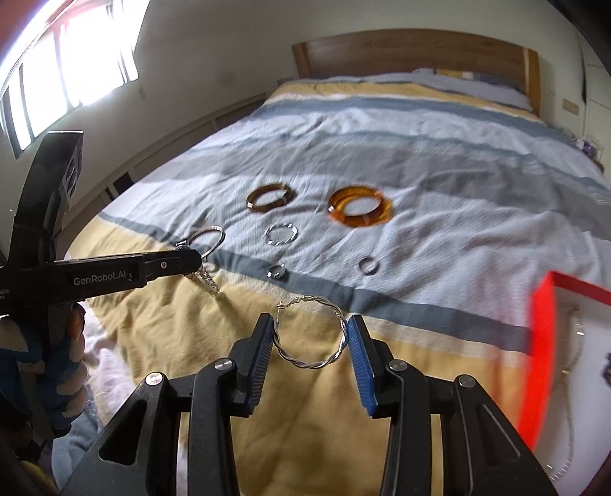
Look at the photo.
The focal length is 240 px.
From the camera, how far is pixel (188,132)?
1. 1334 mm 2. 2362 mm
1.

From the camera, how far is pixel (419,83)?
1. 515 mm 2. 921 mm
2.

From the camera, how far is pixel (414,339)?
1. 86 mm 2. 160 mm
2.

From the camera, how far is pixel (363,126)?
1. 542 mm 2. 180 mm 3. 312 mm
1.

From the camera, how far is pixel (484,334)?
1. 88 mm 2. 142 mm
2.

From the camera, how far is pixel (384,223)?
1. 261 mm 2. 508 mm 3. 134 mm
1.

